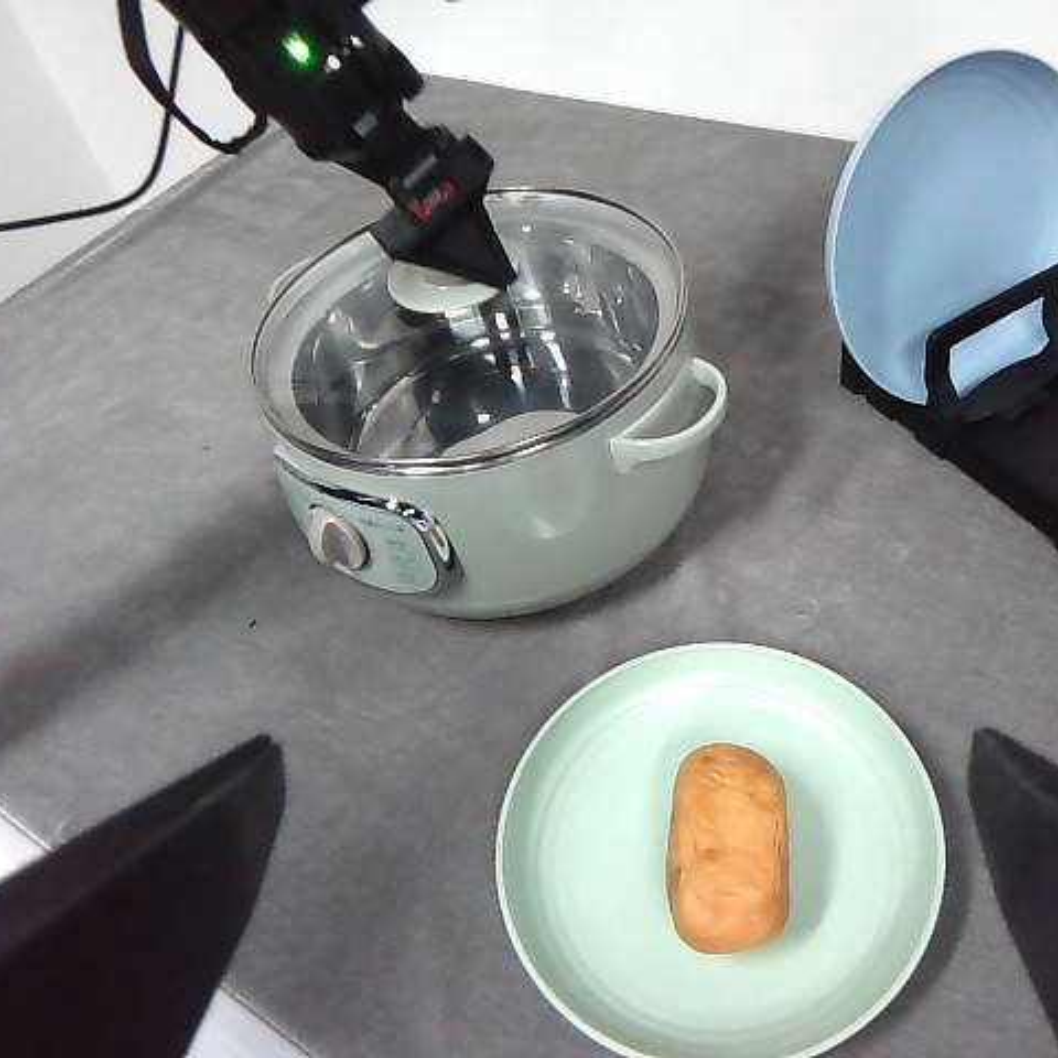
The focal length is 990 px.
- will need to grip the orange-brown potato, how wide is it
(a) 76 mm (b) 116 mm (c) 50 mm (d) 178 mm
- c
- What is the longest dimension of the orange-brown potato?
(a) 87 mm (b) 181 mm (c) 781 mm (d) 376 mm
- a
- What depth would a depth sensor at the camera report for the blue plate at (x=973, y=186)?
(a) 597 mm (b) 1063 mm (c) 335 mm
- a
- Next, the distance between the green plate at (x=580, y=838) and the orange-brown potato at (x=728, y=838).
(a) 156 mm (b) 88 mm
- b
